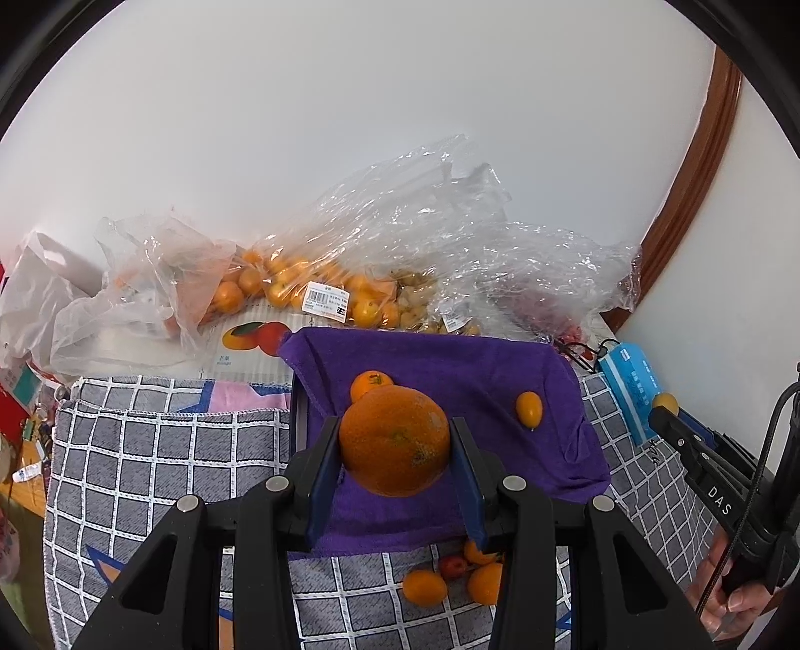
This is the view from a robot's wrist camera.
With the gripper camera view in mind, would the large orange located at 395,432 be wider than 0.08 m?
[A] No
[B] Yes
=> [A]
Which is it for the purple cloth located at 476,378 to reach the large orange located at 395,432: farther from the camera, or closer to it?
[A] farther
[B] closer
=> [B]
